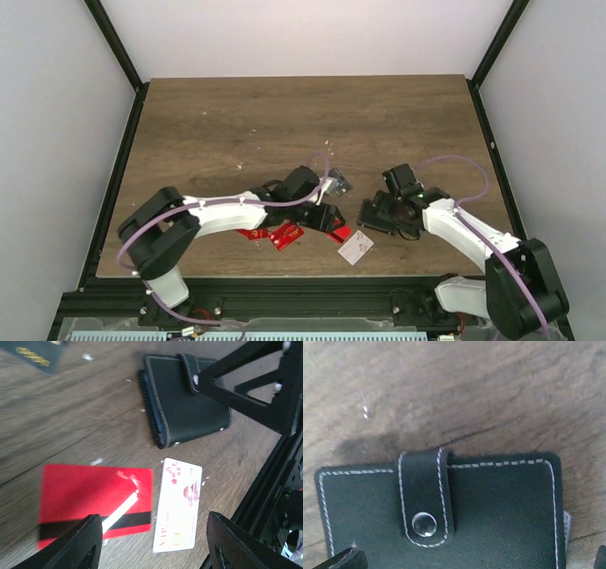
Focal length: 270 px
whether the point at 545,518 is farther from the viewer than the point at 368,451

No

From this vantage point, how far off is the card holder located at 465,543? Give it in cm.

It's about 10.6 centimeters away.

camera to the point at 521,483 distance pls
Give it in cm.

That's 9.7 centimeters.

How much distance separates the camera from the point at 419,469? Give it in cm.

Looks like 10.5 centimeters.

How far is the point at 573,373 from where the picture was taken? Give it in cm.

10.3 centimeters or so.

